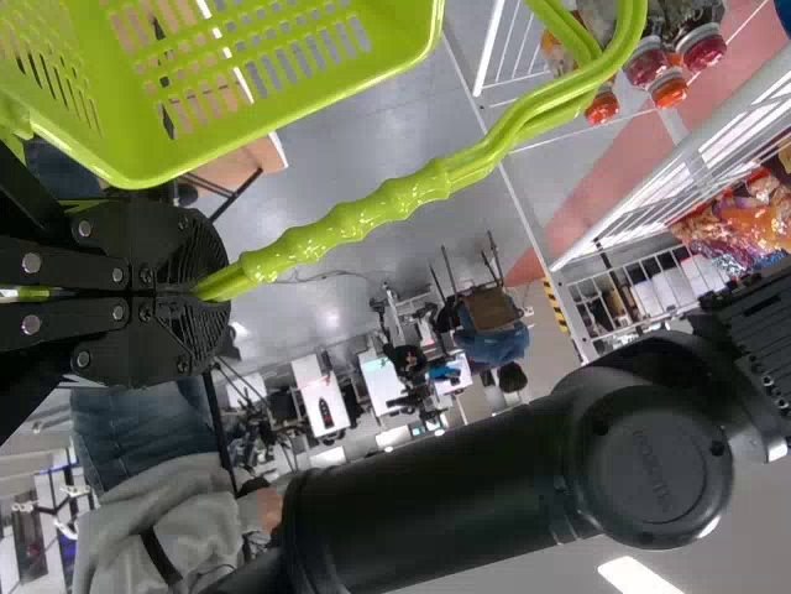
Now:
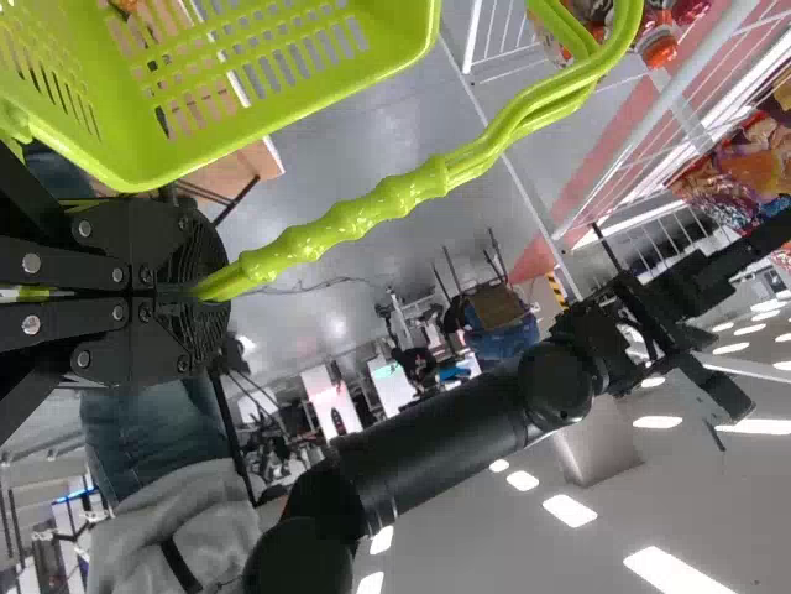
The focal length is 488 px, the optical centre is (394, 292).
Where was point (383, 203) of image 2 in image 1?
moved
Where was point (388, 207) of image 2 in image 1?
moved
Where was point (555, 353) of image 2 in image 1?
moved
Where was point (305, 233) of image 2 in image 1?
moved
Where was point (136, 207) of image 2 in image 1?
on the gripper
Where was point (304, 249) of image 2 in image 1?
moved
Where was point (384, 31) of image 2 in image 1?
moved
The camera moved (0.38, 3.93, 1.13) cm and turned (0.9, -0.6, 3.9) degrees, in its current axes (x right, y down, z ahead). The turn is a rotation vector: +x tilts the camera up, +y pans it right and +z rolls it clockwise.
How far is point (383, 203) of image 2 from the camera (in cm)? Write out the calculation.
Same point in image 1: it moved, so can't triangulate
Estimated depth ≈ 17.7 cm
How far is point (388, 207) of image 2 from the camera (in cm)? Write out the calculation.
Same point in image 1: it moved, so can't triangulate
Estimated depth ≈ 17.7 cm
